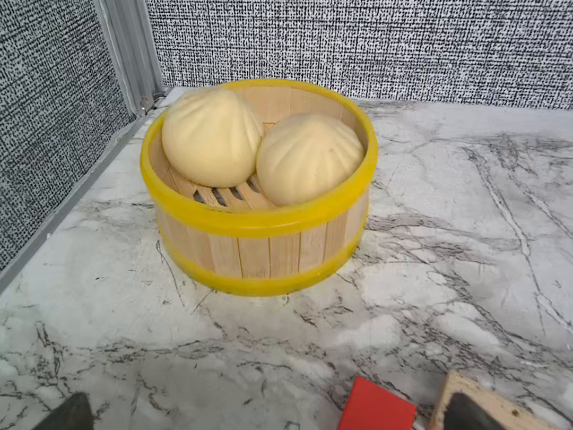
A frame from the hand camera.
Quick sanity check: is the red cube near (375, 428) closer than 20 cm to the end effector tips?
yes

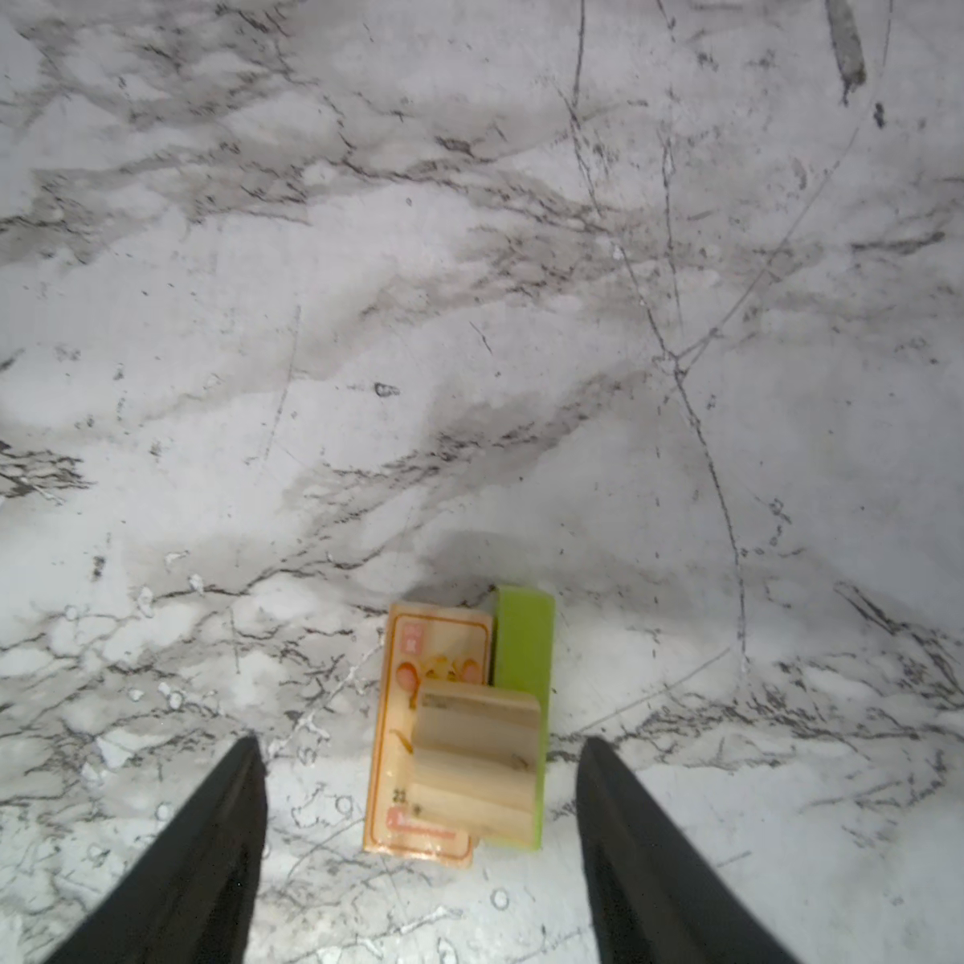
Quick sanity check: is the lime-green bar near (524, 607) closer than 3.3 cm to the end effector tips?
no

